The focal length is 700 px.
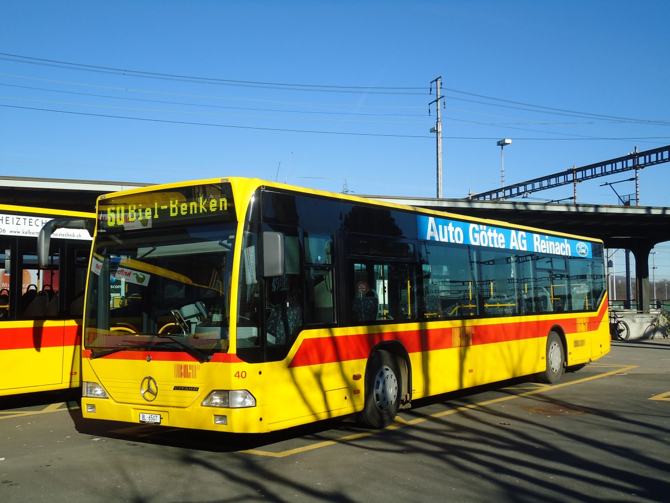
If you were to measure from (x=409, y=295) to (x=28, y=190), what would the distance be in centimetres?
1695

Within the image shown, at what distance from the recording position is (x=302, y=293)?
818 centimetres

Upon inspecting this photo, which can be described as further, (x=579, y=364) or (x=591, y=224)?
(x=591, y=224)

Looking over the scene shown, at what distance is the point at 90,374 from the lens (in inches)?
326

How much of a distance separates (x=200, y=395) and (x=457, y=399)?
20.3 ft

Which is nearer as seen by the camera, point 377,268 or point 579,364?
point 377,268

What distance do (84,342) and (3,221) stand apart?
3596 millimetres

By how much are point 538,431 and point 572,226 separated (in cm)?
3057

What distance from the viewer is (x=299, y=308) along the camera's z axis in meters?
8.08

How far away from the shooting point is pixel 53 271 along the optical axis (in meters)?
11.4

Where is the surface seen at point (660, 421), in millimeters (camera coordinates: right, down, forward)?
(4558, 2383, 9781)

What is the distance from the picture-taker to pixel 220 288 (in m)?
7.40

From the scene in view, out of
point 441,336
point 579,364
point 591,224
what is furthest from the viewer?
point 591,224

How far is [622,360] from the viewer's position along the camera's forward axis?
789 inches

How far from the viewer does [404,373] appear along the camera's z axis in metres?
9.95

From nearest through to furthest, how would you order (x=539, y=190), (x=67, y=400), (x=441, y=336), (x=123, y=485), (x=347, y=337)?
(x=123, y=485), (x=347, y=337), (x=441, y=336), (x=67, y=400), (x=539, y=190)

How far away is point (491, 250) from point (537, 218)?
21.9 metres

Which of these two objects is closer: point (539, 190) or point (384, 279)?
point (384, 279)

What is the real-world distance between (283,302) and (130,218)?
2171 mm

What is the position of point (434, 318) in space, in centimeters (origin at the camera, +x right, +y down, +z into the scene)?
(152, 103, 1065)

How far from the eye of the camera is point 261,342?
747 cm

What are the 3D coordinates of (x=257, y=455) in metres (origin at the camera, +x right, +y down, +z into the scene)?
(-0.88, 2.30, 7.90)

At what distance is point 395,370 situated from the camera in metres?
9.77
